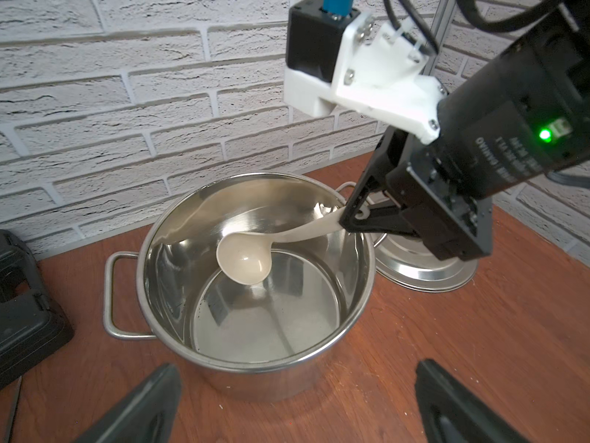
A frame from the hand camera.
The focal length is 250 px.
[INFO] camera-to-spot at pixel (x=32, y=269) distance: 40cm
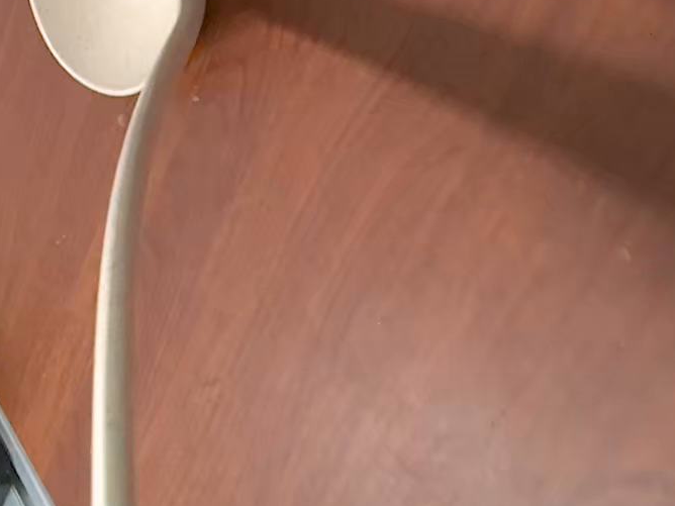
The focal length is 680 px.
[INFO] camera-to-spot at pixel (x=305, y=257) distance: 23cm
